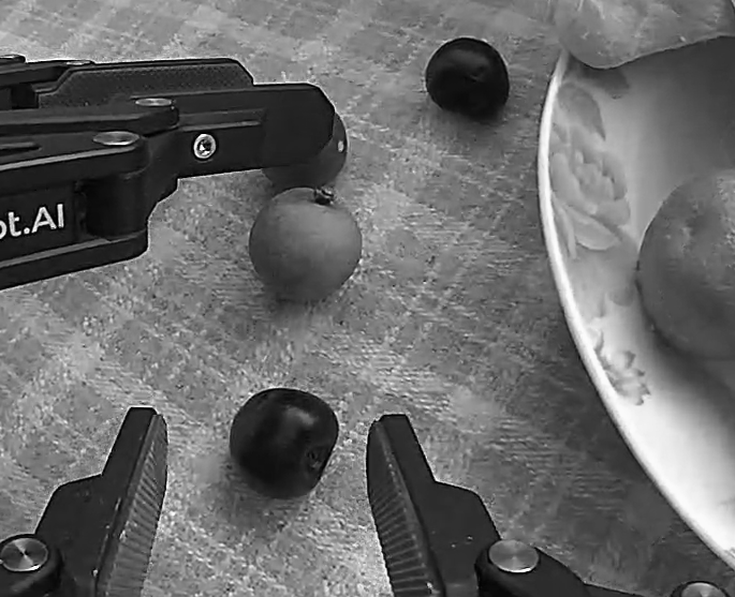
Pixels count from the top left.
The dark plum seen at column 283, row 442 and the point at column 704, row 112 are 0.135 m apart.
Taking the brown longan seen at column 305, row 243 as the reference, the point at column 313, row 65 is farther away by 0.052 m.
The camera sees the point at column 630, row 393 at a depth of 0.116 m.
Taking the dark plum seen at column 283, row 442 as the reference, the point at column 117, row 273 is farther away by 0.045 m.
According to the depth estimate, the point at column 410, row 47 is 0.197 m from the camera.
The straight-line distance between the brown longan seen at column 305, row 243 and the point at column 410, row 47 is 0.087 m.
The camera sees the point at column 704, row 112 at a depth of 0.155 m.
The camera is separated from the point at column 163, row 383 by 0.166 m.
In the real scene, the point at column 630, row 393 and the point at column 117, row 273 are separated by 0.140 m, point to point.
